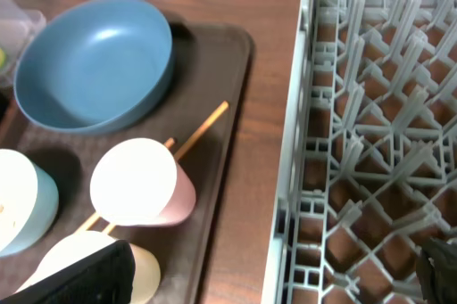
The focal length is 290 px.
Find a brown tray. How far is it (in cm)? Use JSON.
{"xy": [212, 47], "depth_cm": 39.9}
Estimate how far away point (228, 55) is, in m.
0.392
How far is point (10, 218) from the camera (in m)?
0.325
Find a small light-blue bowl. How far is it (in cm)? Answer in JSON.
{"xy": [93, 75], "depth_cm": 39.9}
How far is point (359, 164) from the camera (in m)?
0.308
